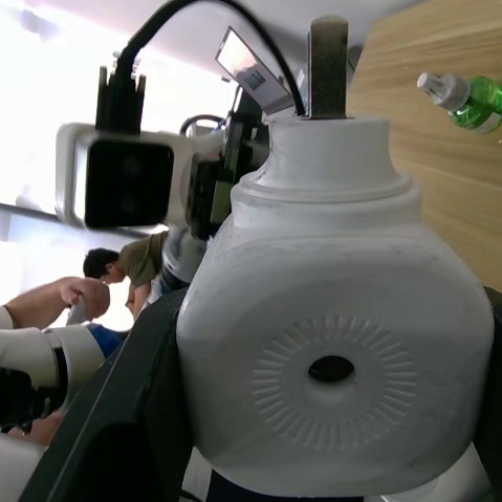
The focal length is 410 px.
to get centred horizontally in the frame, the white cap located at (448, 89) needs to go left.
the way the green liquid bottle located at (478, 102) has to move sideways to be horizontally centred in the shot: left.
